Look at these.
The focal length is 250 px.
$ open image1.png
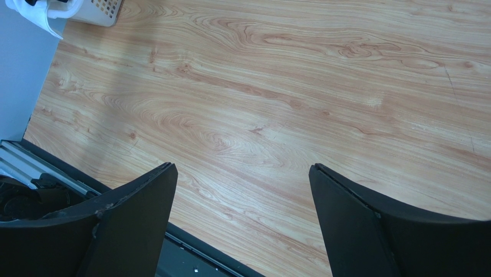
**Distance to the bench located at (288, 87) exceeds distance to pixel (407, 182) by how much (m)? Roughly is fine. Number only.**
0.08

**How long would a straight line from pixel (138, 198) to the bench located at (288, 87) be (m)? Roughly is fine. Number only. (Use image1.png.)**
0.34

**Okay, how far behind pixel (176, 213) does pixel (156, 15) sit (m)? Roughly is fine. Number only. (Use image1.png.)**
0.09

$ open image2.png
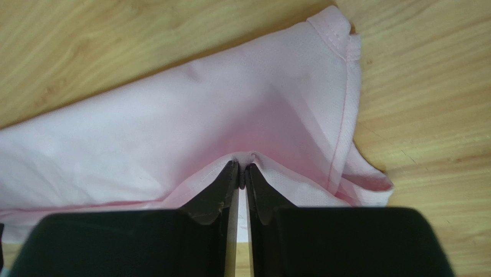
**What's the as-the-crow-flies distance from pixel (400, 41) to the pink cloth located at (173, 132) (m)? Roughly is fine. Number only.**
0.18

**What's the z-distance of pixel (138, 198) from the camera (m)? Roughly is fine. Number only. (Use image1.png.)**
0.10

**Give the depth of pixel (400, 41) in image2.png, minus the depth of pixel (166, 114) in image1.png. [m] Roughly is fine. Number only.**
-0.34

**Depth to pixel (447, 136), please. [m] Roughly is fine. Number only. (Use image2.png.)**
0.17

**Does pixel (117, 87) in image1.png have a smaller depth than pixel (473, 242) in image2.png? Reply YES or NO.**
NO

